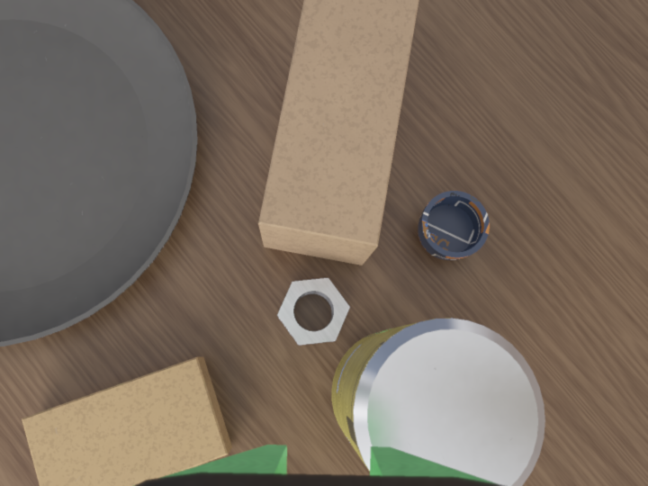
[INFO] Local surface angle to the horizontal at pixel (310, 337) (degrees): 0 degrees
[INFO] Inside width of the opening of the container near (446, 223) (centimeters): 3 centimetres
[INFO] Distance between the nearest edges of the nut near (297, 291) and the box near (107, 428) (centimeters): 4 centimetres
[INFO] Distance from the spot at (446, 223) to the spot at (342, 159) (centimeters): 9 centimetres
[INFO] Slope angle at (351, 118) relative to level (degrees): 0 degrees
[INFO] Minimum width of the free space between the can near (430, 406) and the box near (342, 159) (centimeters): 4 centimetres
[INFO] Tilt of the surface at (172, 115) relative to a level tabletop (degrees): 23 degrees
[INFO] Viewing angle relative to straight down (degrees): 10 degrees
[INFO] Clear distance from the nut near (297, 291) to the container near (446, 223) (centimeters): 5 centimetres
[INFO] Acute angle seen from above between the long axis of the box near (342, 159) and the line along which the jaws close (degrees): 81 degrees
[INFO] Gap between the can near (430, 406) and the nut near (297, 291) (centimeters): 1 centimetre
